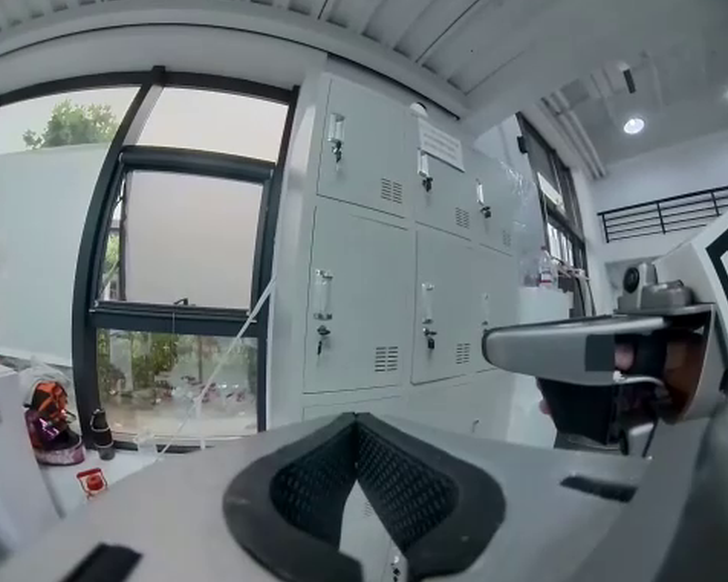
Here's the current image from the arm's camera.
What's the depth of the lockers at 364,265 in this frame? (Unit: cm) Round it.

Its depth is about 55 cm.

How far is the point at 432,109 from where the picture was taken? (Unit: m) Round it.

Maybe 1.46 m.

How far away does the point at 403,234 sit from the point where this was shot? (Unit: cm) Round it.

I'd estimate 61 cm.

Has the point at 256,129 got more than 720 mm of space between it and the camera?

Yes

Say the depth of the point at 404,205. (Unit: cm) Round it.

Looks like 63 cm.

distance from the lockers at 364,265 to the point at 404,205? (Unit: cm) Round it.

Around 22 cm.

